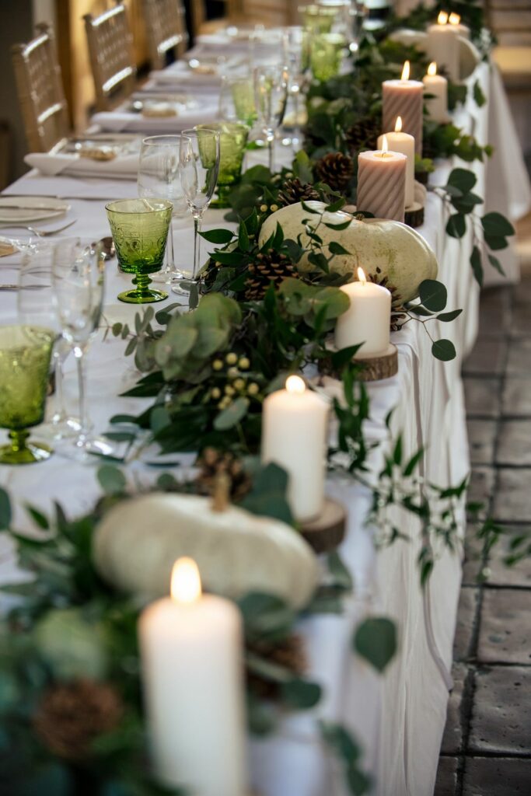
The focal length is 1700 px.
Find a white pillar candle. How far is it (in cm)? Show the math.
Location: (297, 444)
Endpoints: (289, 377), (308, 519)
Span in the image = sqrt((308 - 289)^2 + (519 - 377)^2) = 143 px
Real span ≈ 13.3 cm
Depth = focal length * real span / span in the image = 1700 * 13.3 / 143 = 158.1 cm
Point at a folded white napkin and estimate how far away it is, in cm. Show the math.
Location: (155, 122)
Endpoints: (91, 122), (214, 115)
Span in the image = sqrt((214 - 91)^2 + (122 - 115)^2) = 123 px
Real span ≈ 24.8 cm
Depth = focal length * real span / span in the image = 1700 * 24.8 / 123 = 342.8 cm
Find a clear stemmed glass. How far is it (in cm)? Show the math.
Location: (80, 320)
Endpoints: (74, 240), (89, 452)
Span in the image = sqrt((89 - 74)^2 + (452 - 240)^2) = 213 px
Real span ≈ 22.0 cm
Depth = focal length * real span / span in the image = 1700 * 22.0 / 213 = 175.6 cm
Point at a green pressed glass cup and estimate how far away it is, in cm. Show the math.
Location: (140, 242)
Endpoints: (138, 199), (142, 303)
Span in the image = sqrt((142 - 138)^2 + (303 - 199)^2) = 104 px
Real span ≈ 13.8 cm
Depth = focal length * real span / span in the image = 1700 * 13.8 / 104 = 225.6 cm
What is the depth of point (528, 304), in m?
4.736
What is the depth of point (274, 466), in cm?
157.1
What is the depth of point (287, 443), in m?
1.578
